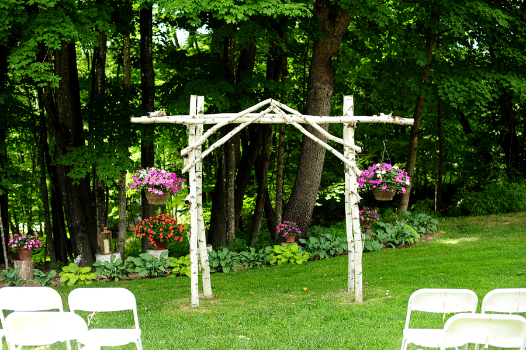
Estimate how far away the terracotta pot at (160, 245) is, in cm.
815.6
